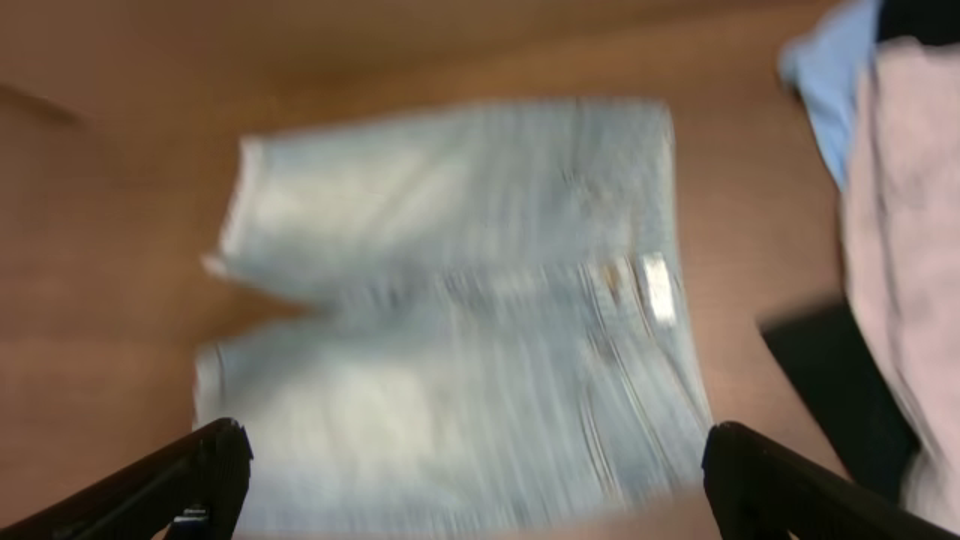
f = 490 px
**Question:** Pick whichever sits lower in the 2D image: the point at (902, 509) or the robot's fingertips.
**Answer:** the point at (902, 509)

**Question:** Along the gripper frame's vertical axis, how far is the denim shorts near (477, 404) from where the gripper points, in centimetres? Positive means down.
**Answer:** 24.0

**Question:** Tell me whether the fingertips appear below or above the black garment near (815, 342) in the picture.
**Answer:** below

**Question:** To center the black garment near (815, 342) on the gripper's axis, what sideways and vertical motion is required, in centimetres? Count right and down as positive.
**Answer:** [27.0, 14.4]

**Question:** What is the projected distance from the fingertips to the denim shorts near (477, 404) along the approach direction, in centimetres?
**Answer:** 29.7

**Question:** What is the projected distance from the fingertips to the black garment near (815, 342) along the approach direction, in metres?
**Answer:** 0.257

